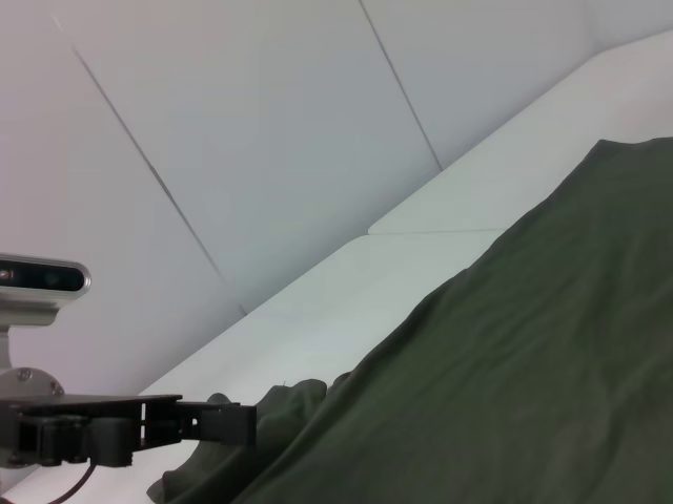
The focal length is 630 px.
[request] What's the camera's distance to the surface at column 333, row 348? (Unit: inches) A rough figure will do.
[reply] Roughly 24 inches
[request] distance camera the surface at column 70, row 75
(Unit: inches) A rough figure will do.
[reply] Roughly 31 inches
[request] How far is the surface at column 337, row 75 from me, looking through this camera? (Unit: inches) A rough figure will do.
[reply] Roughly 37 inches
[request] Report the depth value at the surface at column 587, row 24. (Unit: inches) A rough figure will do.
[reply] Roughly 45 inches
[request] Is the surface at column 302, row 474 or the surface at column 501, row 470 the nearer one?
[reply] The surface at column 501, row 470
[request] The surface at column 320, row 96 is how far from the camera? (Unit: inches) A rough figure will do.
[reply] Roughly 37 inches
